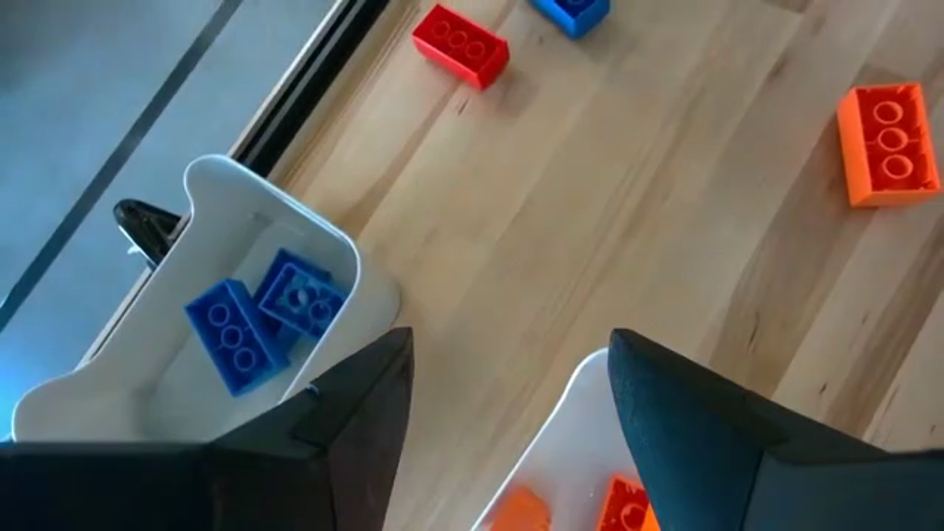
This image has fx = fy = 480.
Q: If you cropped inward from the left edge of this photo, which would be cut off first, the orange block located at (882, 111) or the blue block located at (247, 354)?
(a) the blue block
(b) the orange block
A: (a) the blue block
Q: After flipping this image so top swaps with bottom, is the blue block located at (247, 354) on the right or left?
(a) right
(b) left
A: (b) left
Q: Are both of these false from the camera's view: 'the orange block located at (882, 111) is left of the gripper' and 'the gripper is right of the orange block located at (882, 111)'?
(a) yes
(b) no
A: (a) yes
